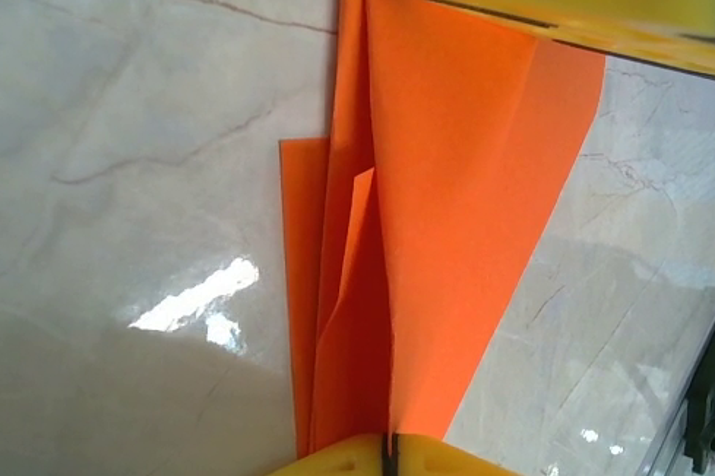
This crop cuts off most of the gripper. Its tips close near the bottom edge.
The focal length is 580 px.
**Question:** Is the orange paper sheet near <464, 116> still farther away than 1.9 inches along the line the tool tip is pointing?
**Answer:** no

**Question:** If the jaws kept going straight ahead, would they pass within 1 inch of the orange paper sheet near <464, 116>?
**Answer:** no

